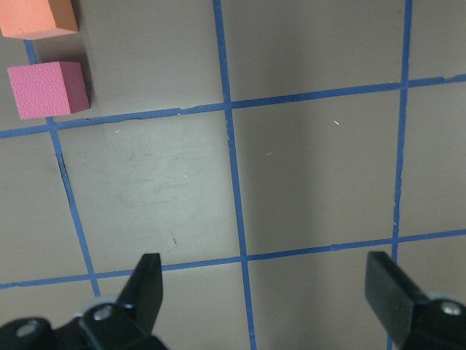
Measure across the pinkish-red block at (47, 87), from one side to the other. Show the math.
Real span: about 6.0 cm
Edges: (45, 62), (51, 116)
Span in the image = sqrt((51 - 45)^2 + (116 - 62)^2) = 54 px
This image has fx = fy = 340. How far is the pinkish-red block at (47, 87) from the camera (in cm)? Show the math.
Depth = focal length * real span / span in the image = 340 * 6.0 / 54 = 37.8 cm
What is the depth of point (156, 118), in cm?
46.1
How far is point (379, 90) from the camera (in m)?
0.460
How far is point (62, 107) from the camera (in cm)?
39.4
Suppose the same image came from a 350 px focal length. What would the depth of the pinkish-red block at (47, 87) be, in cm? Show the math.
Depth = focal length * real span / span in the image = 350 * 6.0 / 54 = 38.9 cm
